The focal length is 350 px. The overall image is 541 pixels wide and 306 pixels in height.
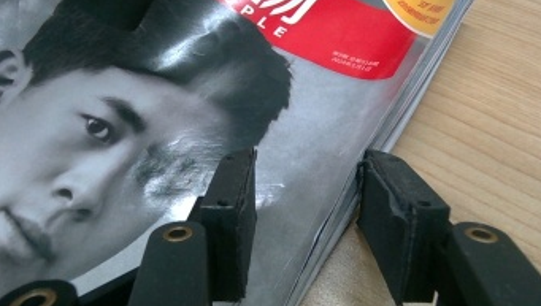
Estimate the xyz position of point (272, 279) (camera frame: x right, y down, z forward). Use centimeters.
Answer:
(0.0, 3.3, 8.8)

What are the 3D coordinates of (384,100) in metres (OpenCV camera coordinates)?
(0.040, -0.018, 0.120)

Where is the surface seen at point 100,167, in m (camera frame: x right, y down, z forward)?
(-0.052, 0.004, 0.106)

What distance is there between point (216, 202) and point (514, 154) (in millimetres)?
112

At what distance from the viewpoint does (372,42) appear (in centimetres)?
14.4

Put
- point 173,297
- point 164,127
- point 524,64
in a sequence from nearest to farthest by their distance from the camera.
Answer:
1. point 173,297
2. point 164,127
3. point 524,64

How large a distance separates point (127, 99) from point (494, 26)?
167 millimetres

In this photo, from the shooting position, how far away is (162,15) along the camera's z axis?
15.2 cm

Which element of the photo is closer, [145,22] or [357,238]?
[357,238]

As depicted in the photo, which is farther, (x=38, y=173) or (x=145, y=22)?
(x=145, y=22)

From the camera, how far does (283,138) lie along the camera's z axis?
114 millimetres

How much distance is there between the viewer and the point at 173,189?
0.336 ft

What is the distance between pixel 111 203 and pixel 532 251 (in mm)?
128

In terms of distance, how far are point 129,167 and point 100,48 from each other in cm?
6.1

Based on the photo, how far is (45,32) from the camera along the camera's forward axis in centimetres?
14.2

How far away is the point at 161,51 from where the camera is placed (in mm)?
141

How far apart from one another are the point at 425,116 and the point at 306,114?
48 mm

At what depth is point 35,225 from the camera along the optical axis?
0.097 meters

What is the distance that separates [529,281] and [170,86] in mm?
119

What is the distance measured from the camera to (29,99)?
122 millimetres

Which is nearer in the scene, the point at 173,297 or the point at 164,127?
the point at 173,297

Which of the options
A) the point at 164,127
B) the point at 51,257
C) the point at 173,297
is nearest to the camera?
the point at 173,297

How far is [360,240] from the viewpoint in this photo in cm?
9.5
